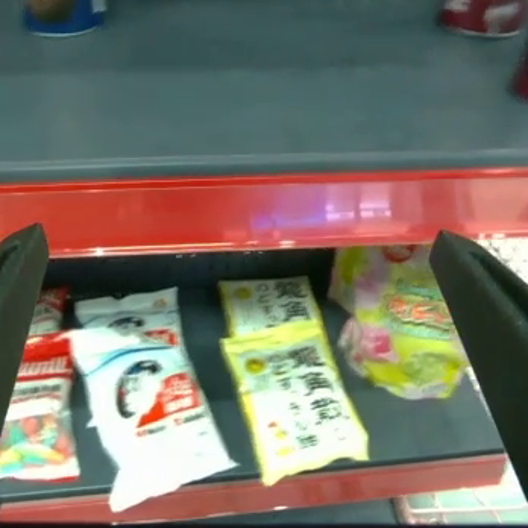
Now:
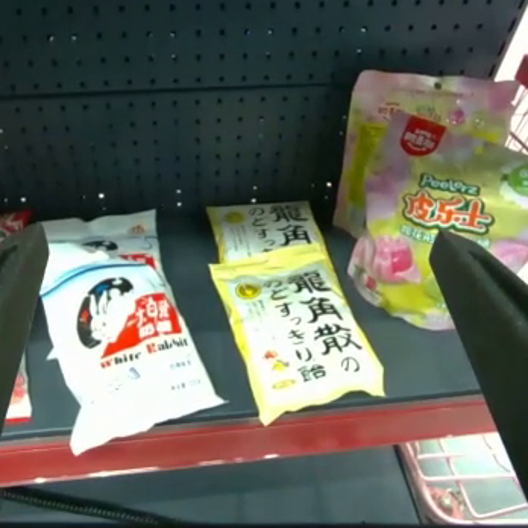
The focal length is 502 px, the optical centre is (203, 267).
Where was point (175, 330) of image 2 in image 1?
[195, 404]
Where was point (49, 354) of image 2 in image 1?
[89, 422]
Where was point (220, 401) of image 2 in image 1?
[233, 464]
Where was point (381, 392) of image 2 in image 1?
[365, 457]
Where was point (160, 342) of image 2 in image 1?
[184, 416]
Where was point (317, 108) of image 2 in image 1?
hidden
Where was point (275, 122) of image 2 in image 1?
hidden
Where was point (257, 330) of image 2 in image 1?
[262, 401]
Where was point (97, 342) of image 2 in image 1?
[132, 413]
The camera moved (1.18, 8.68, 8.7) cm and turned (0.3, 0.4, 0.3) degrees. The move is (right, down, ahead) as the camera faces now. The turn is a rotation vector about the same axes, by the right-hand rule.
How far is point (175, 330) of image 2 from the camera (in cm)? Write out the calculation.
Same point in image 1: (195, 404)
Lens distortion: small
Without the rotation = (195, 404) rotated by (-0.3, -0.4, -0.3) degrees = (192, 407)
Disparity in y = 407 - 330 = 77 px
Pixels from centre = 407 - 267 = 140 px
Depth = (focal length * move down - pixels from centre * move ahead) / disparity = (502 * 8.68 - 140 * 8.7) / 77 = (4357.36 - 1218) / 77 = 3139.36 / 77 = 40.8 cm
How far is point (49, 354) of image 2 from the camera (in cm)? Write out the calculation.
Same point in image 1: (89, 422)
Lens distortion: small
Without the rotation = (89, 422) rotated by (-0.3, -0.4, -0.3) degrees = (86, 426)
Disparity in y = 426 - 354 = 72 px
Pixels from centre = 426 - 267 = 159 px
Depth = (focal length * move down - pixels from centre * move ahead) / disparity = (502 * 8.68 - 159 * 8.7) / 72 = (4357.36 - 1383.3) / 72 = 2974.06 / 72 = 41.3 cm
